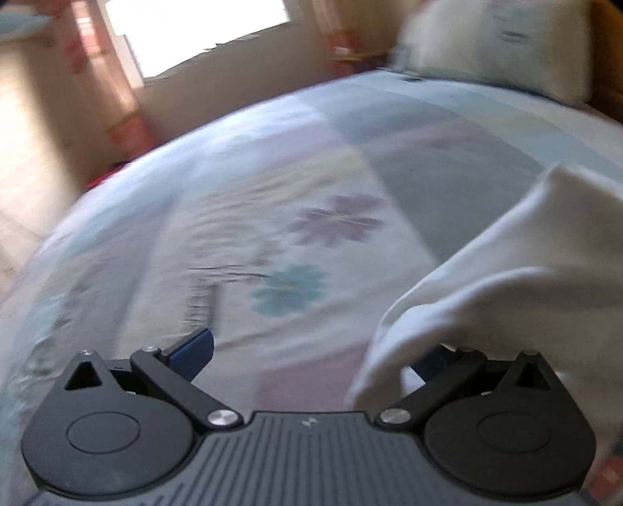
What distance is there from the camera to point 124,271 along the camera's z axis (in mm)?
397

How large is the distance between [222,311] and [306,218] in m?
0.150

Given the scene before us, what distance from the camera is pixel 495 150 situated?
36.4 centimetres

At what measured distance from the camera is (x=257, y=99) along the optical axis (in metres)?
2.119

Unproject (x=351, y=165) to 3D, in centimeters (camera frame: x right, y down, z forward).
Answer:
(6.1, -13.3, 43.4)

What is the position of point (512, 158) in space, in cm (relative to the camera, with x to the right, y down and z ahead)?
(28.7, -13.9, 34.0)

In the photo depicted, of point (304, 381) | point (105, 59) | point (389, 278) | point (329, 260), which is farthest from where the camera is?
point (105, 59)

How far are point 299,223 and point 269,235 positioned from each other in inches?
1.49

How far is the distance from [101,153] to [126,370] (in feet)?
8.676

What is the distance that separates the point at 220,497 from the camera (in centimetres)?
3.7

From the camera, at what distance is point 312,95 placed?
102.9 centimetres

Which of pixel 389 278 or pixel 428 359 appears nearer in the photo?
pixel 428 359

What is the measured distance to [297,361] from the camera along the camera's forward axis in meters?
0.208

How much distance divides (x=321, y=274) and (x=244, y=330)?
8.7 cm

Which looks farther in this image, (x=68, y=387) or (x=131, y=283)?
(x=131, y=283)

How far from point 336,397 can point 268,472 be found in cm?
14.6

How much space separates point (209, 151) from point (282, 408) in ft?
2.472

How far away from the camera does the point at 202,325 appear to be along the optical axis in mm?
266

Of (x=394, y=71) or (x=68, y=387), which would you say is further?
(x=394, y=71)

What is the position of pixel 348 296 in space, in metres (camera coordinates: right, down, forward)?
(0.031, 0.036, 0.244)

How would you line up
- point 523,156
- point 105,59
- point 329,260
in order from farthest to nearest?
point 105,59
point 523,156
point 329,260

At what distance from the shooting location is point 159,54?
1.873 m

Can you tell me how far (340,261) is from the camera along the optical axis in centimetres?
28.0
